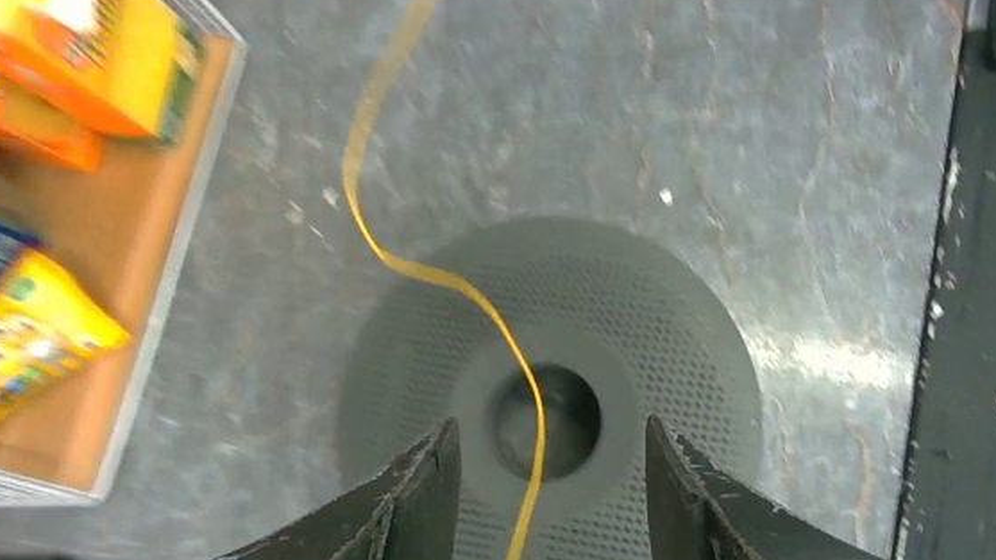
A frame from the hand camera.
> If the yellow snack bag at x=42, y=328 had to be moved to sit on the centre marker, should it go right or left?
Right
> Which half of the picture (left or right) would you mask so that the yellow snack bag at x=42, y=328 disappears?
Left
